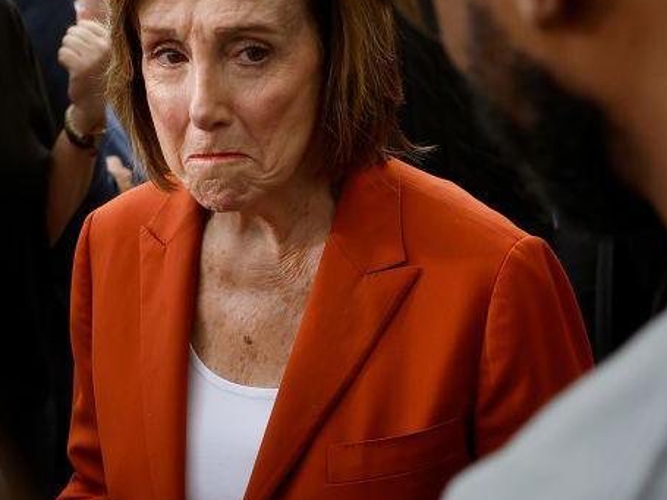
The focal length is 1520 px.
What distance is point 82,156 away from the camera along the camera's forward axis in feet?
12.6

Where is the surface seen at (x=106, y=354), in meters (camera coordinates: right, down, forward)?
(-0.38, 0.17, 2.50)

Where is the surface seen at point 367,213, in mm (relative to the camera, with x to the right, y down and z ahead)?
(52, -58, 2397)

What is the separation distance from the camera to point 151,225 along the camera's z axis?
2.58m

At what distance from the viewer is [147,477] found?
93.6 inches

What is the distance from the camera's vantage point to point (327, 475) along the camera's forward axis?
2229mm

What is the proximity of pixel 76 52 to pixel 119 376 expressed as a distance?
5.42 feet

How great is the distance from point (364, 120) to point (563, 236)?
132 centimetres

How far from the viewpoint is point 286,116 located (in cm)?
242

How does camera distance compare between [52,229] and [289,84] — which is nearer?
[289,84]

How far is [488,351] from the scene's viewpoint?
87.4 inches

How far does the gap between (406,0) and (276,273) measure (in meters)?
0.80

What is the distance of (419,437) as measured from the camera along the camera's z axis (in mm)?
2210

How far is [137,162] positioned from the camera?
9.16 feet

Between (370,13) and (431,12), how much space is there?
0.22 m

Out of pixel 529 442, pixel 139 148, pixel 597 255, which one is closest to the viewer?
pixel 529 442

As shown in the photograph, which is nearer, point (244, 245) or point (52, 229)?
point (244, 245)

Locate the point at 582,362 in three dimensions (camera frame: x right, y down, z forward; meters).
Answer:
(0.37, 0.17, 2.30)

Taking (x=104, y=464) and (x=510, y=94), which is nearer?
(x=510, y=94)

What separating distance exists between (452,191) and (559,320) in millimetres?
300

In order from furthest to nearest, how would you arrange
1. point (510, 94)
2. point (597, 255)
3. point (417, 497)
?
point (597, 255), point (417, 497), point (510, 94)

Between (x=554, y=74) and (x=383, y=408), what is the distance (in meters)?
0.97

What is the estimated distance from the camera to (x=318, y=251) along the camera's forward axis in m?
2.46
